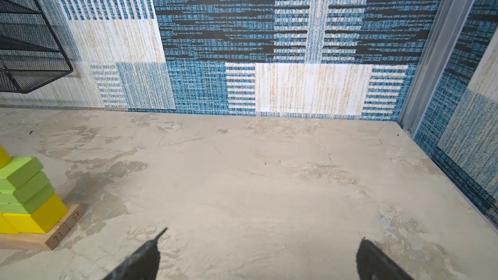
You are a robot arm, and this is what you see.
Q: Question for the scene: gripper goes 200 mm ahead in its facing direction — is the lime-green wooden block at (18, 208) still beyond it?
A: nope
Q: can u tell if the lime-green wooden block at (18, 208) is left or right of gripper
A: left
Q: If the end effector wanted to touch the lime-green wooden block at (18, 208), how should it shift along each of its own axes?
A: left by 236 mm, down by 61 mm and forward by 92 mm
